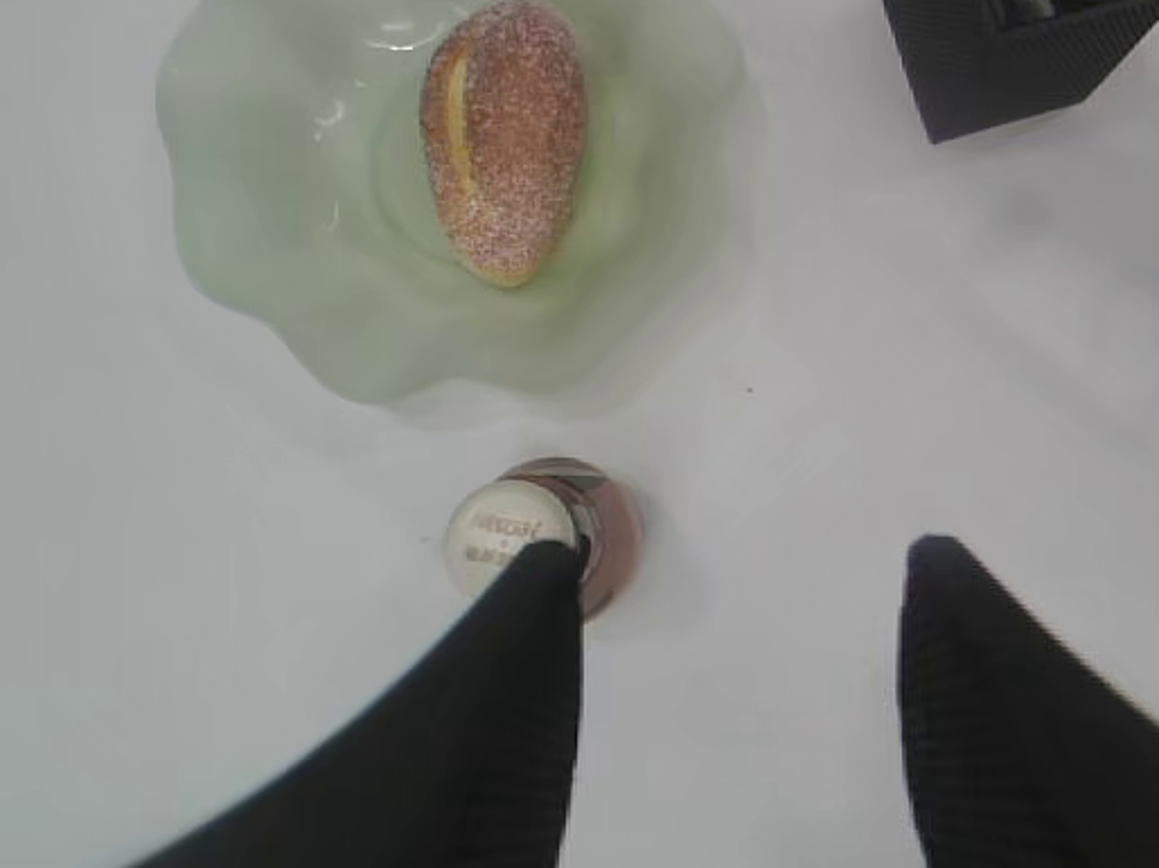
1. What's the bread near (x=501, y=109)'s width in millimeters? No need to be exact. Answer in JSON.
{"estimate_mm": 59}
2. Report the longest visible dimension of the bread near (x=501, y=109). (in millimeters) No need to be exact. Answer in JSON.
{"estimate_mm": 107}
